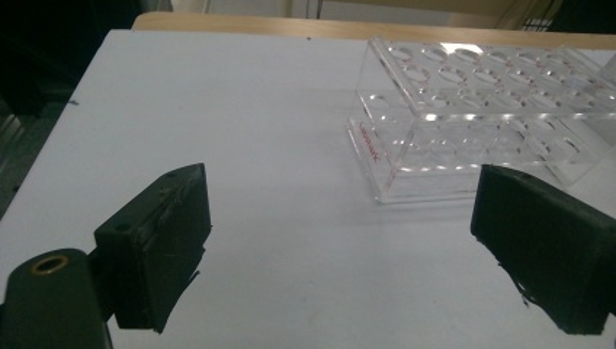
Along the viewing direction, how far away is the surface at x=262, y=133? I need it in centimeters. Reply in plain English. 23.6 cm, roughly.
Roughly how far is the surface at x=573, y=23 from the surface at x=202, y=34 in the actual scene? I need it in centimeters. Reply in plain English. Looks like 149.2 cm.
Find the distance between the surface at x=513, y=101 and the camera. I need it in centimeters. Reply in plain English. Maybe 17.6 cm.
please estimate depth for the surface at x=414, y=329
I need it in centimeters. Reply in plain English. Depth: 15.2 cm.
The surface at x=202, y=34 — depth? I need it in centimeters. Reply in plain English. Approximately 32.6 cm.
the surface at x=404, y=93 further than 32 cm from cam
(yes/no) No
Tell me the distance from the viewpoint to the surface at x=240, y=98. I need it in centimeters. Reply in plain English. Somewhere near 26.2 cm.
